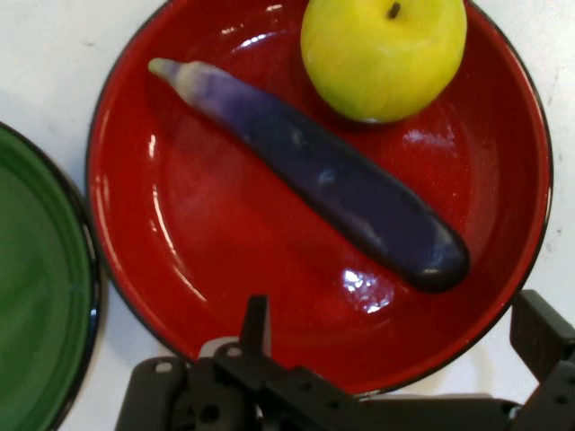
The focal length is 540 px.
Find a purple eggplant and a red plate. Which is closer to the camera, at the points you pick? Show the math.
Purple eggplant: at (332, 180), depth: about 28.4 cm
Red plate: at (225, 261), depth: about 31.3 cm
Compare the depths: 28.4 < 31.3
Closer to the camera: purple eggplant
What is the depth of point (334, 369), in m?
0.287
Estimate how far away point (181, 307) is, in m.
0.299
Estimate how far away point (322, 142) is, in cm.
28.7
